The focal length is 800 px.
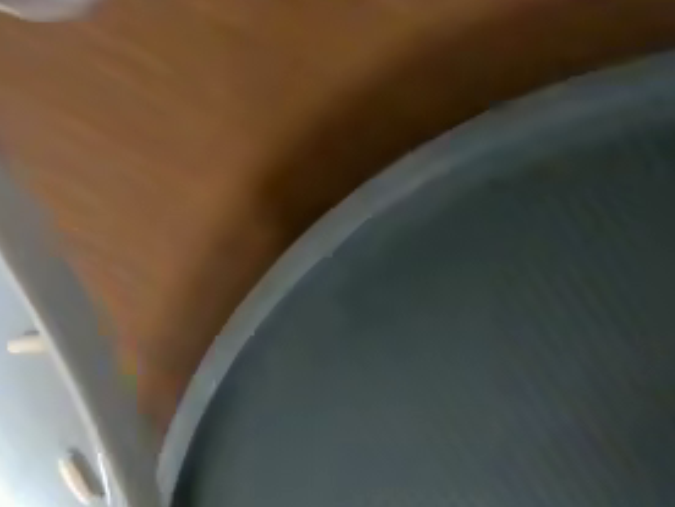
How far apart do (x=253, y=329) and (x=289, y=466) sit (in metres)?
0.049

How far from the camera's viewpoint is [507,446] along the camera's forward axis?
258mm

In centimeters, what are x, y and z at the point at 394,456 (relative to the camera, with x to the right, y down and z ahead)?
(1.8, 6.5, 26.0)

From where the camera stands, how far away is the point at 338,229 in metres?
0.250

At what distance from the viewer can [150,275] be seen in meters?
0.261

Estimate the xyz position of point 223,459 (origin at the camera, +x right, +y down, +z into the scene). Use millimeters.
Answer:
(-39, 70, 264)

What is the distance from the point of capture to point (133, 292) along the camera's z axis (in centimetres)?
26.2

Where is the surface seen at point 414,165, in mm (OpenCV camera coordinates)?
(21, -26, 246)

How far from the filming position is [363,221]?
250mm

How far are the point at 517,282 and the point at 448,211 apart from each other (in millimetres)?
30

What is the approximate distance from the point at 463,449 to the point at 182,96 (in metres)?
0.142

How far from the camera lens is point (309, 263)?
251 mm

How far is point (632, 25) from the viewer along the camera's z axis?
243 mm

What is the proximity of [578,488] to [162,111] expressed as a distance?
0.175 metres

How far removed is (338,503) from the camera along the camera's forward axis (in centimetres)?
26.3

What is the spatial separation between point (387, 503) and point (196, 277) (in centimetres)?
9.6

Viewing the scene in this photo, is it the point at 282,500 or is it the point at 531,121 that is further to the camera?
the point at 282,500

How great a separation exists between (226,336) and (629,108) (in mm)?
132

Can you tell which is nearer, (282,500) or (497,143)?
(497,143)

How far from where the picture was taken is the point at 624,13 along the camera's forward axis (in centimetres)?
24.3
